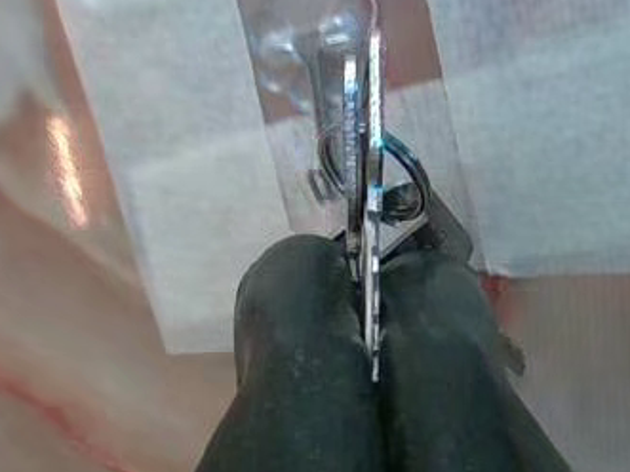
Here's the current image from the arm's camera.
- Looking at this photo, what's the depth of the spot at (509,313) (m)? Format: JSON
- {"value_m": 0.136}
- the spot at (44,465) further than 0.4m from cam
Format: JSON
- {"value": false}
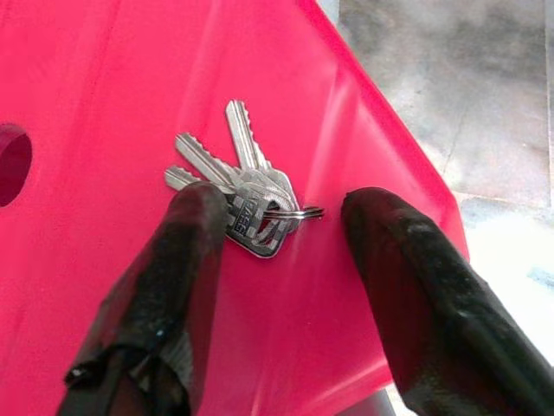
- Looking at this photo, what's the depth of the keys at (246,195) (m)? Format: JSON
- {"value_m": 0.105}
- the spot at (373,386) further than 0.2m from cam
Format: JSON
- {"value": false}
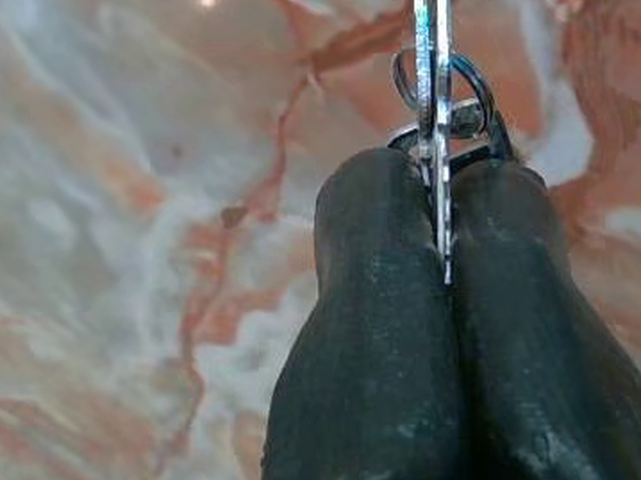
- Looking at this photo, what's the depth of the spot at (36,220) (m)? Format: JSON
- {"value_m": 0.342}
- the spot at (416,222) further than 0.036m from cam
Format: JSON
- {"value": true}
